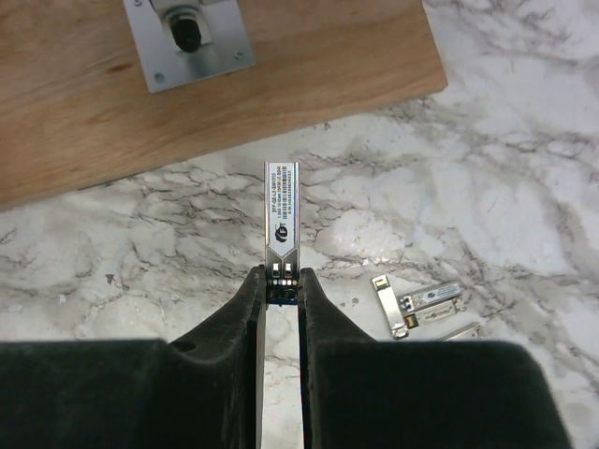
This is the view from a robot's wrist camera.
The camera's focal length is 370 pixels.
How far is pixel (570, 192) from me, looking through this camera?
Somewhere near 35.7 cm.
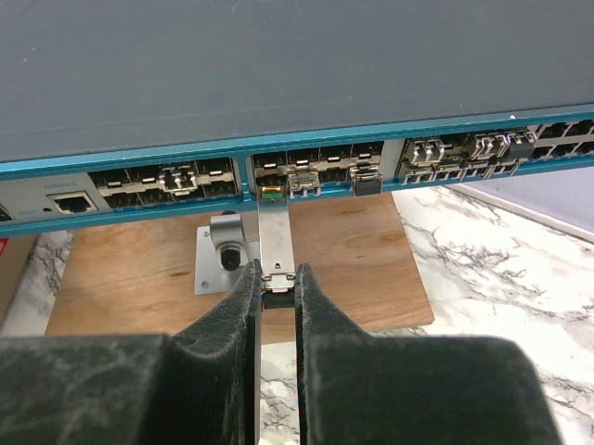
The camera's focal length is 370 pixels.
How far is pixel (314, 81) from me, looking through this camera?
Somewhere near 16.7 cm.
